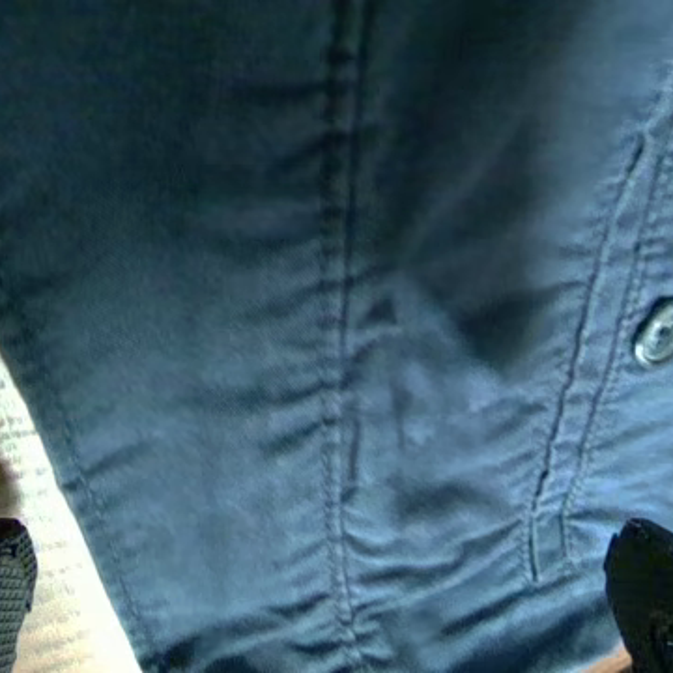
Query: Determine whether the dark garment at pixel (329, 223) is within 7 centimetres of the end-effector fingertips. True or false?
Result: true
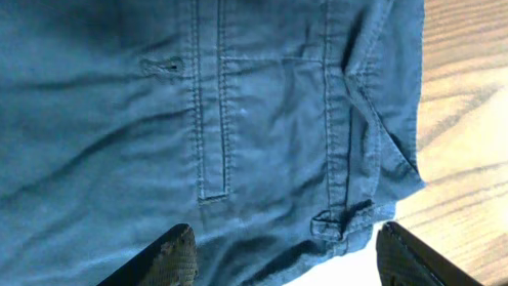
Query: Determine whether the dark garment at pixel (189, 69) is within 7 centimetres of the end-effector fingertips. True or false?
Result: false
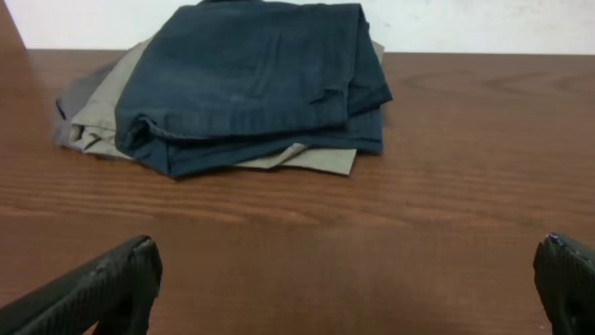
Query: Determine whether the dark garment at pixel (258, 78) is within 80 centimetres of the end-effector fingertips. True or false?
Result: true
